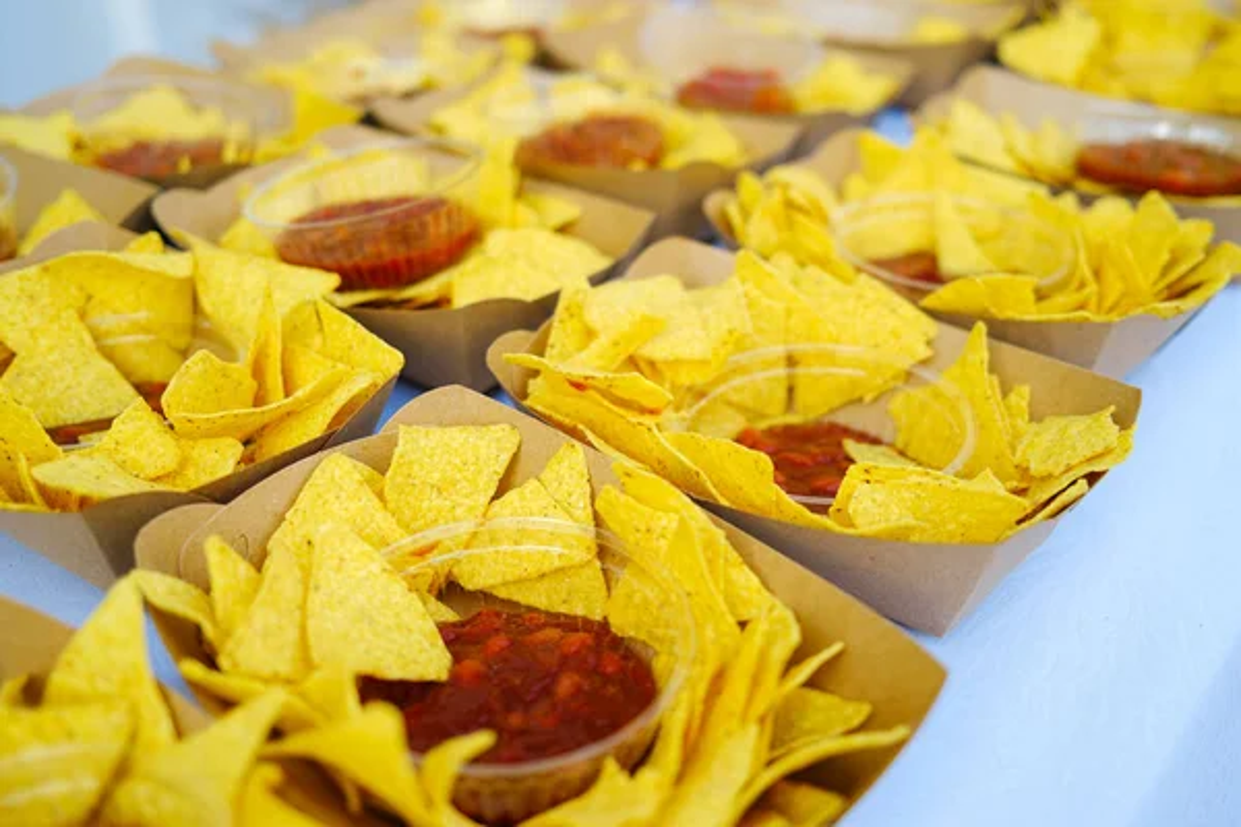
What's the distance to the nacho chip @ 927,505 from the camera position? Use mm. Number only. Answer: 354
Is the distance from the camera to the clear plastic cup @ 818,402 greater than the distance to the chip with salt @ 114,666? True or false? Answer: true
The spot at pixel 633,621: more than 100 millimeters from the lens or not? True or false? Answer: true
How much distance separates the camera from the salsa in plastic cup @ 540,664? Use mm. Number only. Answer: 321
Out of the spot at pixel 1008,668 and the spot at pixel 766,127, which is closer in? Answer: spot at pixel 1008,668
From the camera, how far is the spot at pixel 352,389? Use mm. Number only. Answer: 381
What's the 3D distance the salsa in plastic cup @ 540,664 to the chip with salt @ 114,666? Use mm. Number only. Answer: 83
